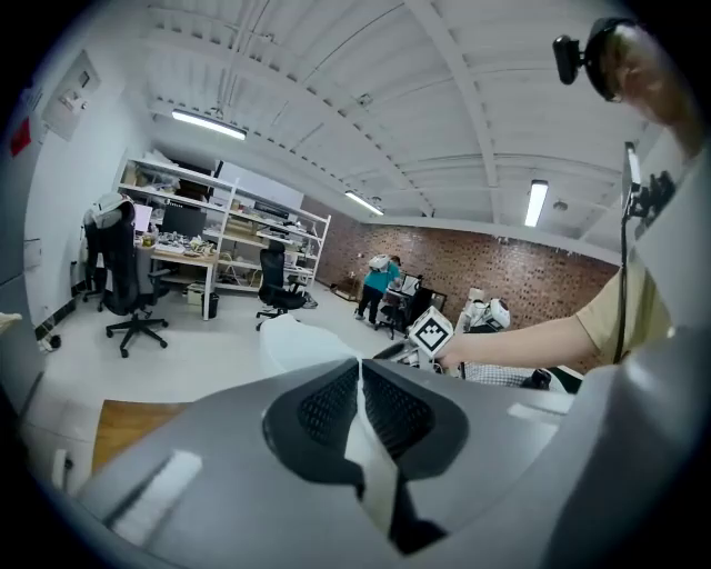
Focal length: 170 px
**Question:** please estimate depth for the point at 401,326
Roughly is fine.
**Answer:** Estimated at 265 centimetres.

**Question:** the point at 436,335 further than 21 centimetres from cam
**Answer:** Yes

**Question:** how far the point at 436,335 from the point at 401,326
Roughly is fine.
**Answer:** I get 251 centimetres.

